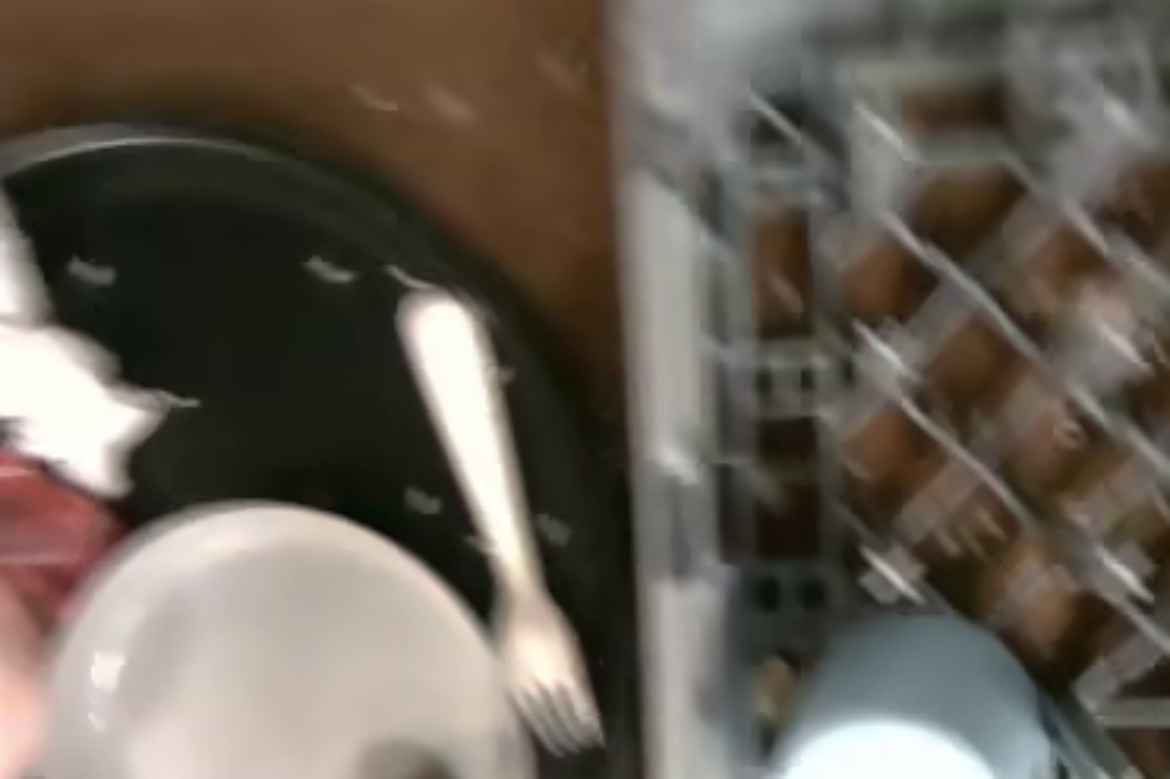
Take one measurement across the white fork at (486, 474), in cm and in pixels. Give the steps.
Actual span: about 16.4 cm
Edge pixels: (430, 291), (571, 752)
Span in the image = sqrt((571 - 430)^2 + (752 - 291)^2) = 482 px
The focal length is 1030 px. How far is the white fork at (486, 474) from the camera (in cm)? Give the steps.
Distance from the camera = focal length * actual span / span in the image = 1030 * 16.4 / 482 = 35.0 cm
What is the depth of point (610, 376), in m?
0.349
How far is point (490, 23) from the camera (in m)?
0.350
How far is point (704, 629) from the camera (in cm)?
26.2
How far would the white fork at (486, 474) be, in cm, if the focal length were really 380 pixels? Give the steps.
Distance from the camera = focal length * actual span / span in the image = 380 * 16.4 / 482 = 12.9 cm
